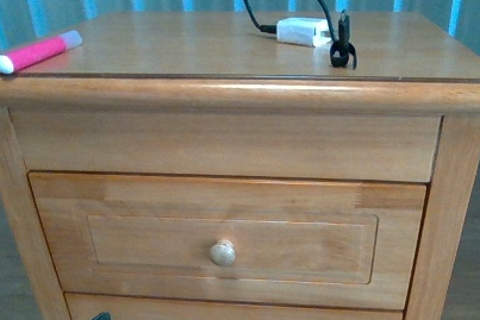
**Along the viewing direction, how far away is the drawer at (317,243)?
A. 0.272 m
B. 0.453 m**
B

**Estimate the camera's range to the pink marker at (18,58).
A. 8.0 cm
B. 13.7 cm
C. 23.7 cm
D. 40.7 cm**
D

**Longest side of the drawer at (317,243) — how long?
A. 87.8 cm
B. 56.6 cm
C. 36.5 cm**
C

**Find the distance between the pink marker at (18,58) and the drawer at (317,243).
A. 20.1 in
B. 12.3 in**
B

